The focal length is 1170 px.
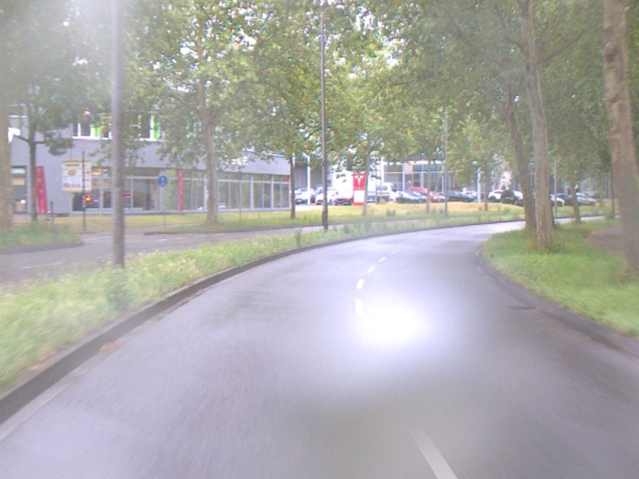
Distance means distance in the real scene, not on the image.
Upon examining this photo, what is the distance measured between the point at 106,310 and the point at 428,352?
386 centimetres

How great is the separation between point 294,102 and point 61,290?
56225 millimetres

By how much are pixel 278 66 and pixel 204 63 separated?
16.0 feet

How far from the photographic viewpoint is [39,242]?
126 feet

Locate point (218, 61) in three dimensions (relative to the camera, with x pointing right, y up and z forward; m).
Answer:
(-5.18, 8.75, 59.93)

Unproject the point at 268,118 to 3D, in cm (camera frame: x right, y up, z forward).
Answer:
(-310, 697, 7038)

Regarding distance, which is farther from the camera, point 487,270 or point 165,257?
point 487,270

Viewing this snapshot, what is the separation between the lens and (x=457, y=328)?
1595cm

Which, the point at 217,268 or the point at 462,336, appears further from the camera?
the point at 217,268

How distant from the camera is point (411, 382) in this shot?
10.8m

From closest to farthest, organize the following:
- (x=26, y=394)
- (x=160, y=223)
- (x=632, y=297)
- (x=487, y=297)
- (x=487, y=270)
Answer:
(x=26, y=394), (x=632, y=297), (x=487, y=297), (x=487, y=270), (x=160, y=223)

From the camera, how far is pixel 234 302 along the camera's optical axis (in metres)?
19.2

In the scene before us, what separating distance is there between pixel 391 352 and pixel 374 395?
334 cm

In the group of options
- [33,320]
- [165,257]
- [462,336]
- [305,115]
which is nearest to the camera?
[33,320]

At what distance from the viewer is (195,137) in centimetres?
6945

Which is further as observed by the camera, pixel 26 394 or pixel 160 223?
pixel 160 223

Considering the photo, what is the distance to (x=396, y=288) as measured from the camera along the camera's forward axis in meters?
24.1

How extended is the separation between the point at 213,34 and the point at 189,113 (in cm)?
422

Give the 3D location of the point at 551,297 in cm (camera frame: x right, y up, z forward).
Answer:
(393, -94, 2012)

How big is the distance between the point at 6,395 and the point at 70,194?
53.1m

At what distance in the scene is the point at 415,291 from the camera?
902 inches

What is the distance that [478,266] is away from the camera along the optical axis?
33.6 metres

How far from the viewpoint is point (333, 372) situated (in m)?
11.3
